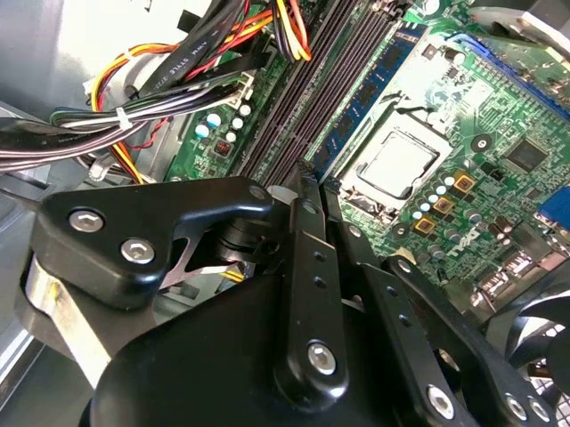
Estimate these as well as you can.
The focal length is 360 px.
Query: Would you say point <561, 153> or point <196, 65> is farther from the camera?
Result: point <561, 153>
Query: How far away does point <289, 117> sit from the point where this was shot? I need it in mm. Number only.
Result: 198
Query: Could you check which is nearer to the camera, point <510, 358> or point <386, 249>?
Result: point <510, 358>
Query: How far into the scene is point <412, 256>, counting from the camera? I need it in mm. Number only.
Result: 251
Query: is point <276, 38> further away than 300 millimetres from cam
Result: no
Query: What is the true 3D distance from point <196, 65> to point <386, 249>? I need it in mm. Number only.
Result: 178
